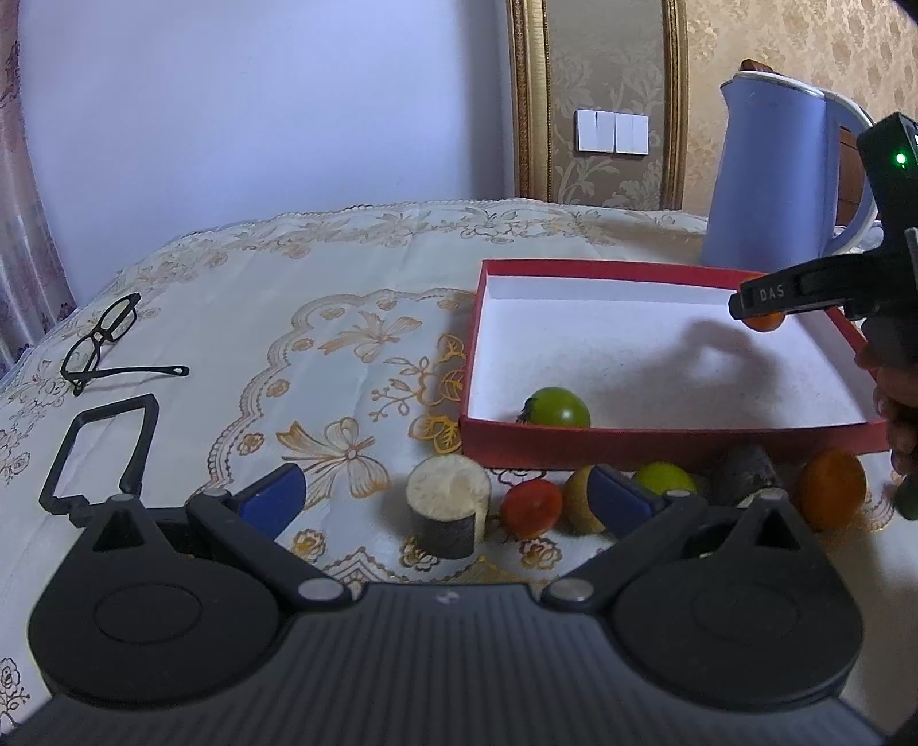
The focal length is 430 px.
What is the length of the green fruit at (556, 407) at its widest or tallest, whichever is longer, in inches?
around 1.3 in
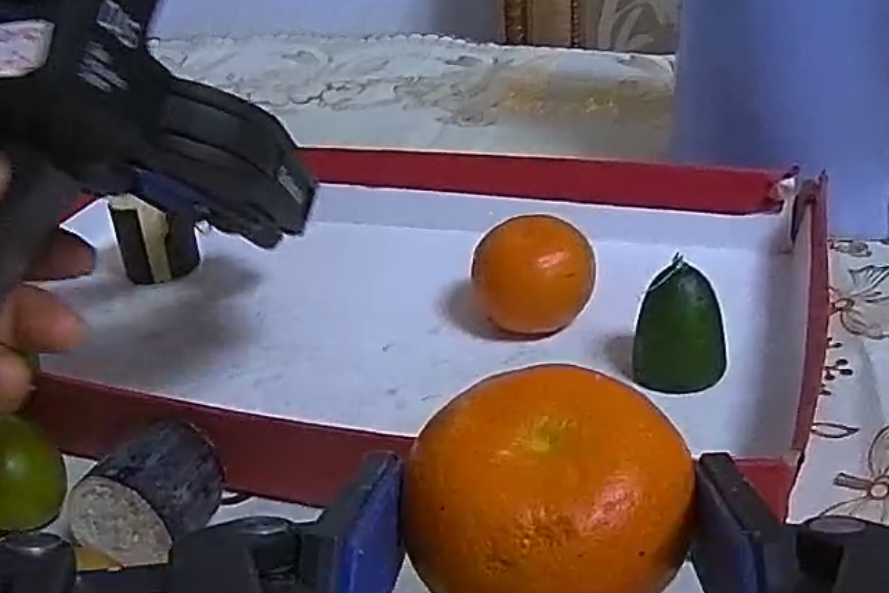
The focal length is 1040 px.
What is the length of the dark green fruit at (678, 321) at its widest or tallest, whichever is longer, in inches?
around 1.8 in
